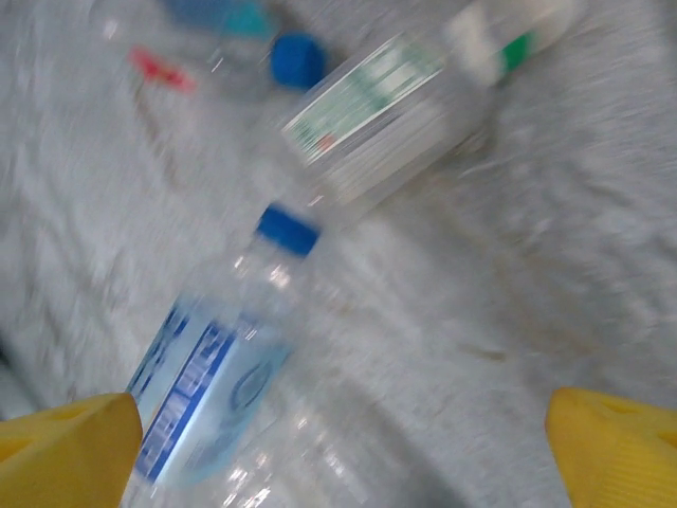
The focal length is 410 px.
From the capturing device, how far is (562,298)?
0.659 ft

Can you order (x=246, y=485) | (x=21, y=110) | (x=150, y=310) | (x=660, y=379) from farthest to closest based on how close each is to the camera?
(x=21, y=110)
(x=150, y=310)
(x=246, y=485)
(x=660, y=379)

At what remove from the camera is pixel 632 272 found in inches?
7.65

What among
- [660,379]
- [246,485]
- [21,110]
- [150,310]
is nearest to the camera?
[660,379]

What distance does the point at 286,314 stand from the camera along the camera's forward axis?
24.3 cm

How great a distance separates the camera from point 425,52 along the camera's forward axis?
186 mm

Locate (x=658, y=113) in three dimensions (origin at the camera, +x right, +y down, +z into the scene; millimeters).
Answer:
(159, -70, 205)

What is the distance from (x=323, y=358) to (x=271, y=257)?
6.9cm

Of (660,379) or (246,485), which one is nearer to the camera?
(660,379)

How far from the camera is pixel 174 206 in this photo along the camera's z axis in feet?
0.938

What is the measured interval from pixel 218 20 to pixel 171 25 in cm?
5.5

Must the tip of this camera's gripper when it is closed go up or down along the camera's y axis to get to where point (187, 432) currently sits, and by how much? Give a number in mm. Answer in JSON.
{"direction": "down", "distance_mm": 45}

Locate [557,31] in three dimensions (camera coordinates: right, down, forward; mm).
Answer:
(110, -112, 205)

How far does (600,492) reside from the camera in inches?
3.02

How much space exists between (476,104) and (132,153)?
9.66 inches

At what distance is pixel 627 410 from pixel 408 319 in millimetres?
145

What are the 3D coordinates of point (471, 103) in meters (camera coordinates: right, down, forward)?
(0.069, -0.079, 0.216)

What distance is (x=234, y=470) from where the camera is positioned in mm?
233

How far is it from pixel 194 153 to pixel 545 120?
22.5cm

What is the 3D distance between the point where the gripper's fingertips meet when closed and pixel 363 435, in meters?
0.137

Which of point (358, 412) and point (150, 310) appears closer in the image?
point (358, 412)

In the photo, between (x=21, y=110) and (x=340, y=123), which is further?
(x=21, y=110)

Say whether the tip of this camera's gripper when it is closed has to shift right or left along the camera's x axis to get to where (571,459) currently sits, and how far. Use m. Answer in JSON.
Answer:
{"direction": "right", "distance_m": 0.047}

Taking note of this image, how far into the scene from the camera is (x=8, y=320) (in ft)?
1.024

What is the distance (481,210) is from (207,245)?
0.171 m

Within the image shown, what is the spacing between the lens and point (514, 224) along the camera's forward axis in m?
0.215

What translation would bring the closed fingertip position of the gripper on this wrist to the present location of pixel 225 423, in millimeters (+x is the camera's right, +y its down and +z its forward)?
(-56, 46, 105)
